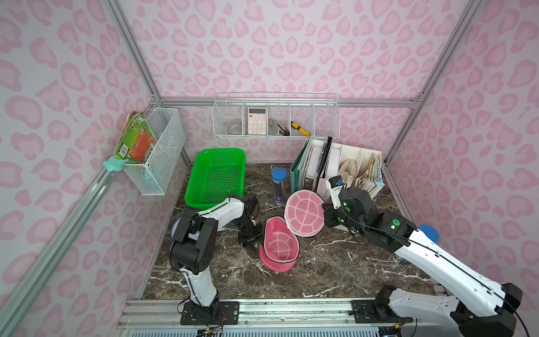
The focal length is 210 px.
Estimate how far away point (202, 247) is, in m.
0.491
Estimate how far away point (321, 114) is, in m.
1.046
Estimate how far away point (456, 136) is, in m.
0.811
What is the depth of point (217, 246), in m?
0.915
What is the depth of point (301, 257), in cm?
87.9
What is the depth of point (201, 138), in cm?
114.7
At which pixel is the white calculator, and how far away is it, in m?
(257, 117), 0.961 m
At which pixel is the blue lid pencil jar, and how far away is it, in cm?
(278, 175), 90.6 cm
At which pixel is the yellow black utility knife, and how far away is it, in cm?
(293, 125), 100.6 cm
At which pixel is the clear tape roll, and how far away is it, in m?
(233, 129), 0.945 m
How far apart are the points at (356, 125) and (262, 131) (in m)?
0.501
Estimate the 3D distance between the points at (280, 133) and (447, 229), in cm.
80.2
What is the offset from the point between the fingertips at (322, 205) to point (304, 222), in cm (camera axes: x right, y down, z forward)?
-5.6, 6.8, 4.4
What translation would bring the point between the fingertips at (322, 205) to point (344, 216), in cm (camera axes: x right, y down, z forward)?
3.0, 1.2, -14.3
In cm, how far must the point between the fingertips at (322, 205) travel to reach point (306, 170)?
18.3
